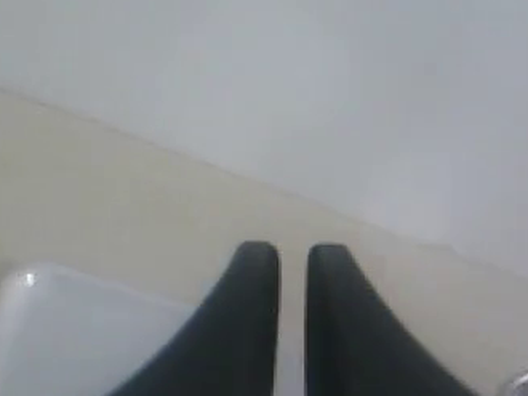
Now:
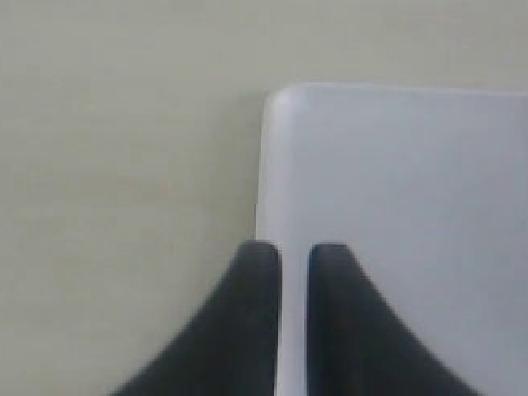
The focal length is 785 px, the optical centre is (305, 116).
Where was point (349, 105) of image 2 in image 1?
[92, 301]
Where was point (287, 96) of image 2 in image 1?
[29, 279]
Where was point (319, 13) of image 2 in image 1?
[96, 178]
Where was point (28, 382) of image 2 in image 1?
out of view
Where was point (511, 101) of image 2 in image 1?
hidden
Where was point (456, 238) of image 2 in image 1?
out of view
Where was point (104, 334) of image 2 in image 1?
out of view
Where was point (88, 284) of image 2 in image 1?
out of view
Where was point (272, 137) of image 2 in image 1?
out of view
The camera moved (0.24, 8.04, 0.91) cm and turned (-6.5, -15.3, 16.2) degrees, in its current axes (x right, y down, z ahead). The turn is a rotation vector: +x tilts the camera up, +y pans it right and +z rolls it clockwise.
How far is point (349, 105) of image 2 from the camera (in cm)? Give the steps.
In image 1: (92, 301)
Lens distortion: small
Without the rotation = (92, 301) rotated by (6.5, 15.3, -16.2) degrees = (351, 226)
Parallax in y = 226 − 105 = 121 px
Pixels from centre = 226 − 116 = 110 px
Depth = (focal length × move down − pixels from centre × move ahead) ÷ parallax = (785 × 8.04 − 110 × 0.91) ÷ 121 = (6311.4 − 100.1) ÷ 121 = 6211.3 ÷ 121 = 51.3 cm
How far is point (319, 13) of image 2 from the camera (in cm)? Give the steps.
In image 1: (96, 178)
Lens distortion: small
Without the rotation = (96, 178) rotated by (6.5, 15.3, -16.2) degrees = (321, 114)
Parallax in y = 114 − 13 = 101 px
Pixels from centre = 114 − 116 = -2 px
Depth = (focal length × move down − pixels from centre × move ahead) ÷ parallax = (785 × 8.04 − (-2) × 0.91) ÷ 101 = (6311.4 − (-1.82)) ÷ 101 = 6313.22 ÷ 101 = 62.5 cm
